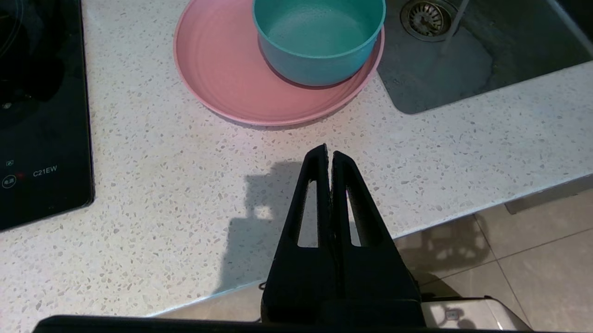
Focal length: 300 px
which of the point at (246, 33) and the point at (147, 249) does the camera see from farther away The point at (246, 33)
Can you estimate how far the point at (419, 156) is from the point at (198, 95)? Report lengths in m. About 0.197 meters
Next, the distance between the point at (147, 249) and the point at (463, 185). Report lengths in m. About 0.266 meters
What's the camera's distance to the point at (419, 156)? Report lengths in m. About 0.256 meters
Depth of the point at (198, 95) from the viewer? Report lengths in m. About 0.259 meters
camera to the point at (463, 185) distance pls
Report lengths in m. About 0.245 meters
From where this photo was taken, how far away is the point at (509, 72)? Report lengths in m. About 0.278 meters
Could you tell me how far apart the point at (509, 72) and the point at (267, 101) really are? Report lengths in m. About 0.228 meters
